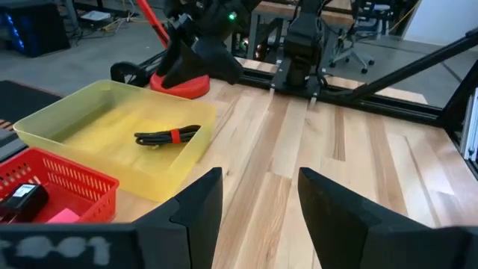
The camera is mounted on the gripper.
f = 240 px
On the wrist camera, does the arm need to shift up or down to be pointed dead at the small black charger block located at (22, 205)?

down

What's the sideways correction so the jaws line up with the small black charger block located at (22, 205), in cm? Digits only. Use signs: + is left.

27.1

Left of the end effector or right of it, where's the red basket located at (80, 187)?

left

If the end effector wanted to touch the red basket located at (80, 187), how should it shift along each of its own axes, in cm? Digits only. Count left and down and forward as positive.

(22.8, 12.1, 18.5)

